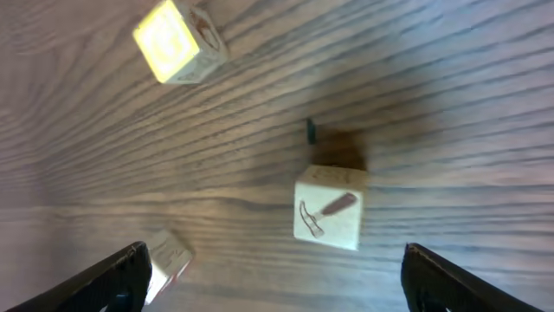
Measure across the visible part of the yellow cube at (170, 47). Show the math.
True size: about 4.1 cm
Edge pixels: (147, 61), (212, 23)
Size in the image = sqrt((212 - 147)^2 + (61 - 23)^2) = 75 px
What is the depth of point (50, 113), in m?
0.231
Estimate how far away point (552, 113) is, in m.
0.114
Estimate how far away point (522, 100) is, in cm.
11.6
